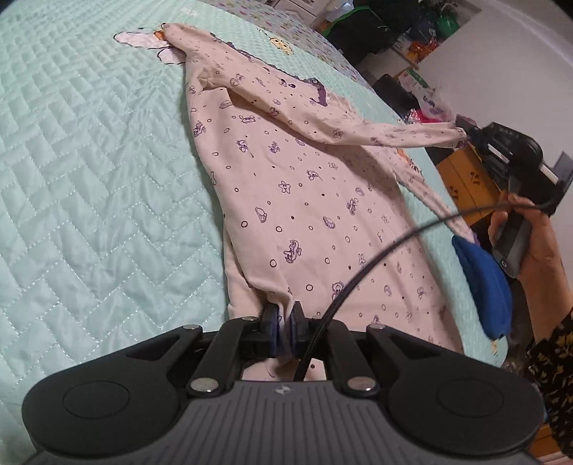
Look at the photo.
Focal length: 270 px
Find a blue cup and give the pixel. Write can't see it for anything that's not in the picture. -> can't see it
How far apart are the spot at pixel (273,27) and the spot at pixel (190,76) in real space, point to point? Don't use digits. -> Sixty-six centimetres.
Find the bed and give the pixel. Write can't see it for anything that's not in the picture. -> (90,179)
